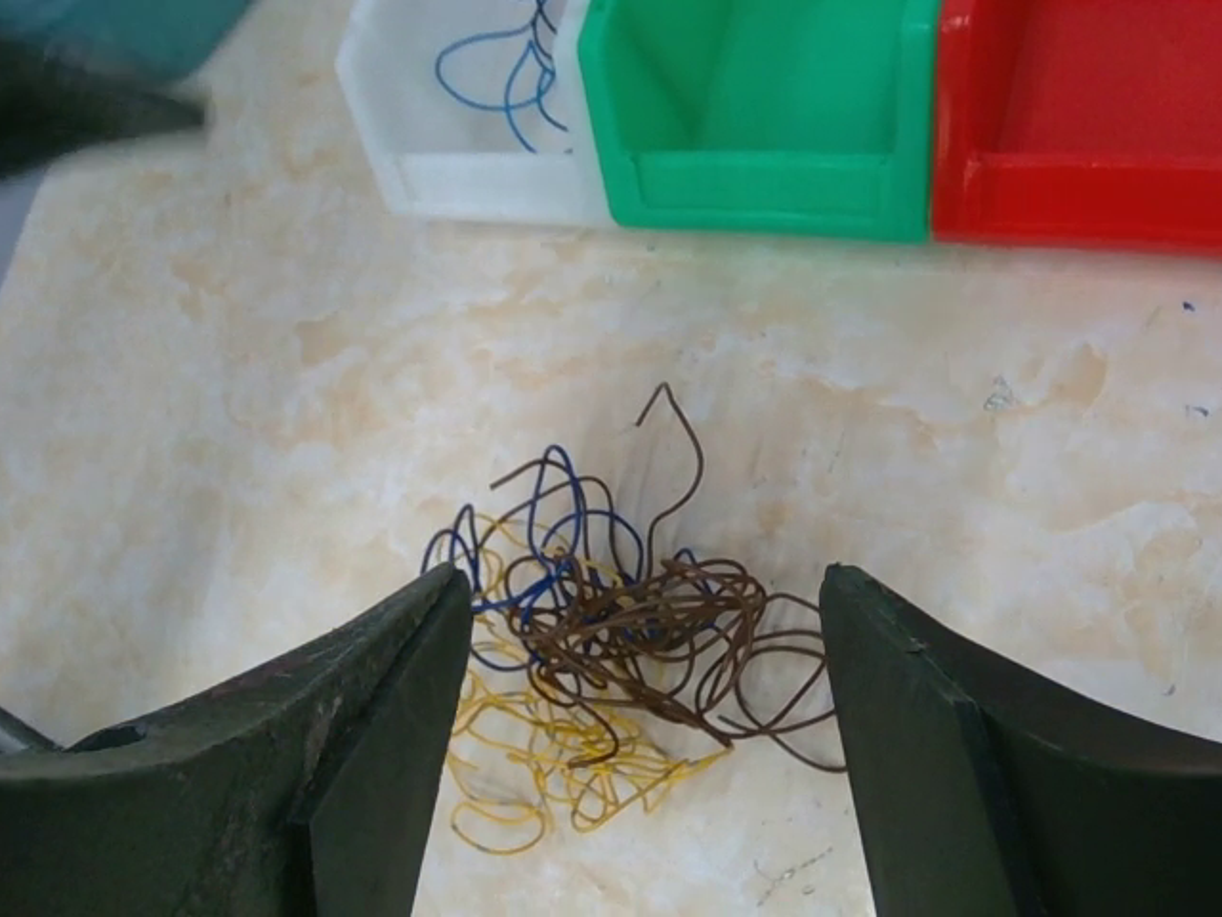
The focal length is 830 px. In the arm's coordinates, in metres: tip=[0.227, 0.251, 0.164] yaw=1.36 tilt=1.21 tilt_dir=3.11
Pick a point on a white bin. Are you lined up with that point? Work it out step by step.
White bin: pixel (491, 182)
Going straight down, the gripper lands at: (845, 646)
Error right in the image ≈ -0.122 m
Error up in the image ≈ 0.188 m
Image right, in the arm's axes = (cos(yaw), sin(yaw)) = (cos(1.36), sin(1.36)) = (0.209, 0.978)
Image up, in the arm's axes = (-sin(yaw), cos(yaw)) = (-0.978, 0.209)
Move = error right · image right + error up · image up = -0.122 · (0.209, 0.978) + 0.188 · (-0.978, 0.209) = (-0.209, -0.080) m
Target = tip + move = (0.227, 0.251) + (-0.209, -0.080) = (0.018, 0.171) m
Length of the move = √((-0.209)² + (-0.080)²) = 0.224 m
Lined up (within 0.02 m)? 0.224 ≥ 0.02, so no
